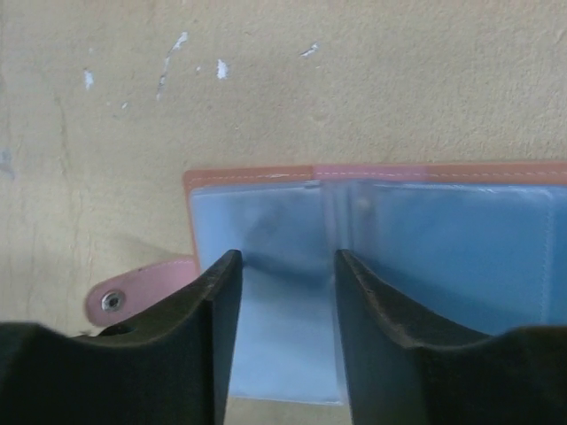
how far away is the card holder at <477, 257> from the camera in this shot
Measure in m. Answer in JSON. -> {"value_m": 0.132}
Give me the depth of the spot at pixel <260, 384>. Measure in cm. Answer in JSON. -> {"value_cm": 18.4}
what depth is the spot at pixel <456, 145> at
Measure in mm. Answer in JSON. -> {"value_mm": 126}
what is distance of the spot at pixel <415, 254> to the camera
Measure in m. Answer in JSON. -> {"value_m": 0.140}
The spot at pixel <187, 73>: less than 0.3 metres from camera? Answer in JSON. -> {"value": true}
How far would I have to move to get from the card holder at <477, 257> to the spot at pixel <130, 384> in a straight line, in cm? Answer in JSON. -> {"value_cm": 11.9}
